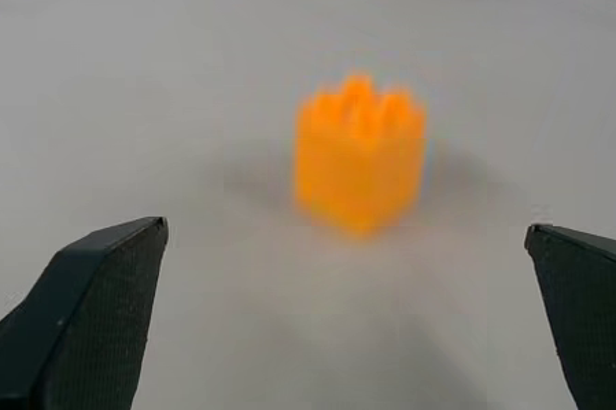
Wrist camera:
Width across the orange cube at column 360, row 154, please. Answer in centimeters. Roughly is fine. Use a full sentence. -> Side to side, the width of the orange cube at column 360, row 154 is about 5cm.
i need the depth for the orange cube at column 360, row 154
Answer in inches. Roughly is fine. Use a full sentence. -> The orange cube at column 360, row 154 appears at a camera distance of 7in.
